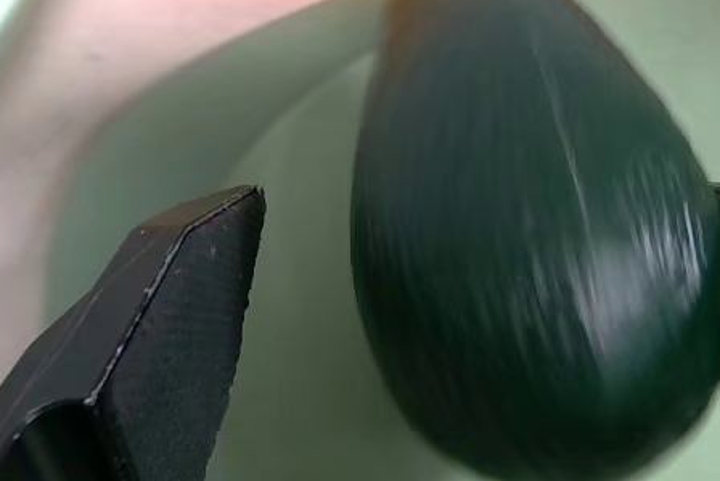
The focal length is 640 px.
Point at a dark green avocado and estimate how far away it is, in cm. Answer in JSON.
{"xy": [529, 263], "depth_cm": 7.4}
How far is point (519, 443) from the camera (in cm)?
7.3
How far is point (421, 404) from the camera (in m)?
0.080
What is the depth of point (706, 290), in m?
0.080
